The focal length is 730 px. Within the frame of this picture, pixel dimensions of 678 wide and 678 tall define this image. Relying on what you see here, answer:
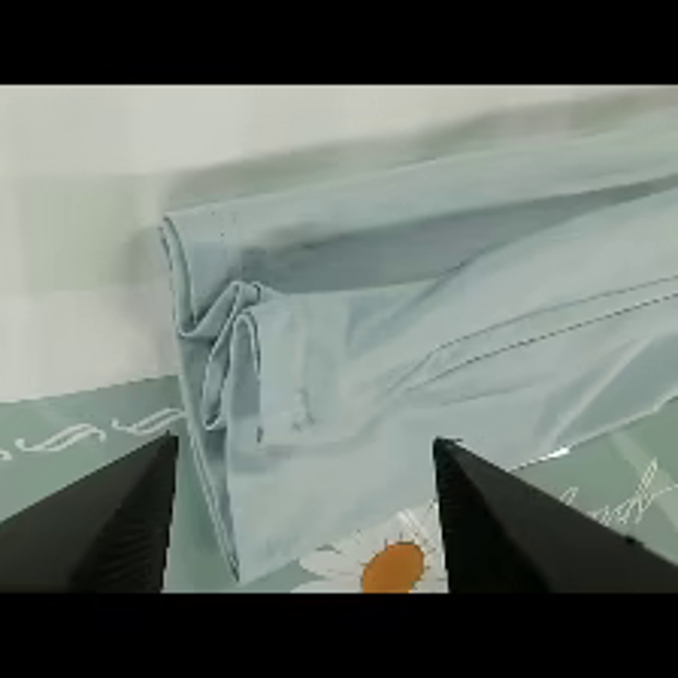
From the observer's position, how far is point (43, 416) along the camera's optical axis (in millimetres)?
266

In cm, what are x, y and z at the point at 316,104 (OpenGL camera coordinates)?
(0.0, 9.1, -26.9)

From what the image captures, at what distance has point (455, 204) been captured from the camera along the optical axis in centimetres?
31.2

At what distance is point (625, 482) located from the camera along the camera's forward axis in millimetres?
433

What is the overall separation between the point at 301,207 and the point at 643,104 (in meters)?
0.177

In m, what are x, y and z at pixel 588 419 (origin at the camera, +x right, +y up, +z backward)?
(0.149, -0.038, -0.398)

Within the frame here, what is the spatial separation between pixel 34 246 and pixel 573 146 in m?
0.234

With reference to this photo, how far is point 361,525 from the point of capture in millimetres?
352

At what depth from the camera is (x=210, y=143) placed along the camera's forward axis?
0.257 m

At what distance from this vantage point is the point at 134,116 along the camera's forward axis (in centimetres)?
24.4

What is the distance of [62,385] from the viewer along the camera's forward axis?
0.264 meters

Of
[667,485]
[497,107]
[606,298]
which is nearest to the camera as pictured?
[497,107]

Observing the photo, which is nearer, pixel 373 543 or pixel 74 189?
pixel 74 189

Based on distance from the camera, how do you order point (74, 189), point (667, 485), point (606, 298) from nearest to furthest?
1. point (74, 189)
2. point (606, 298)
3. point (667, 485)

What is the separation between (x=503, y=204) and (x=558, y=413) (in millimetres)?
125

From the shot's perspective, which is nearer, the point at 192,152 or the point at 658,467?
the point at 192,152

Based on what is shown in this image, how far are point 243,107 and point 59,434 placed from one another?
5.42 inches

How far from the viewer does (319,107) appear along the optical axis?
0.270 m

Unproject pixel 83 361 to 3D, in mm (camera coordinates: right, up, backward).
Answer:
(-85, -4, -265)

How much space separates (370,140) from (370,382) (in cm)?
10.1

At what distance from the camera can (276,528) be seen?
12.89 inches

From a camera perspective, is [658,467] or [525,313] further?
[658,467]

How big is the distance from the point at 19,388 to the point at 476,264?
7.78 inches
